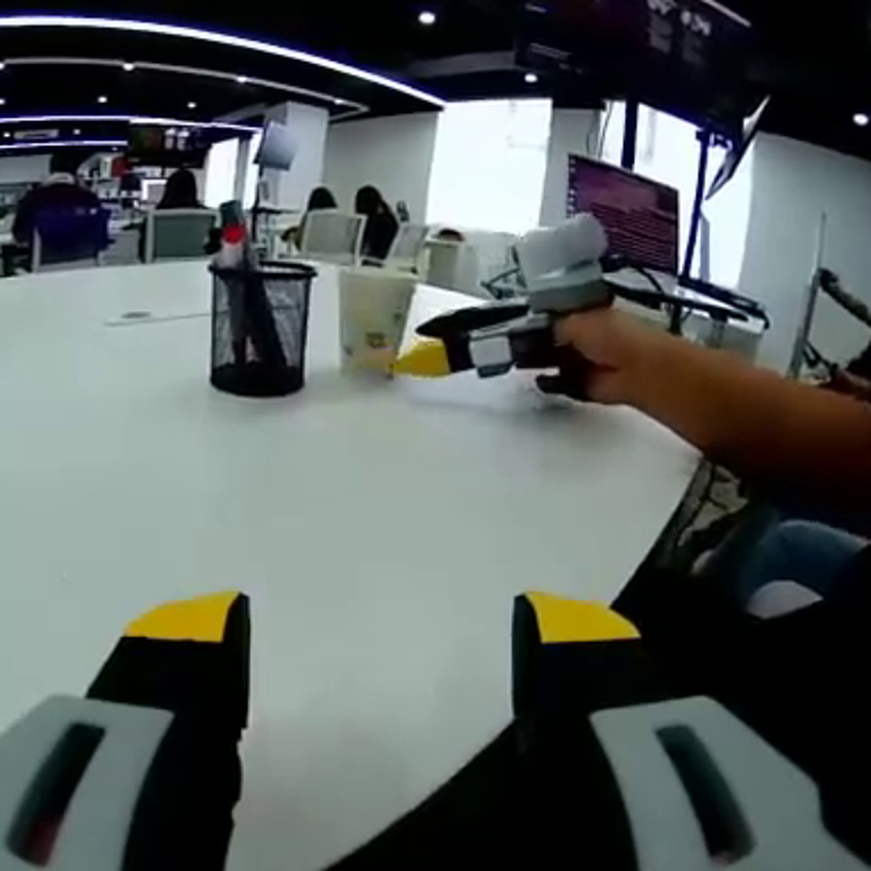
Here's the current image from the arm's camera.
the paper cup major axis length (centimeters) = 9
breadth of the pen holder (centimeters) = 8
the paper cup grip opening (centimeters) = 6
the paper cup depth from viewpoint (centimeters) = 41
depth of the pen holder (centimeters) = 35
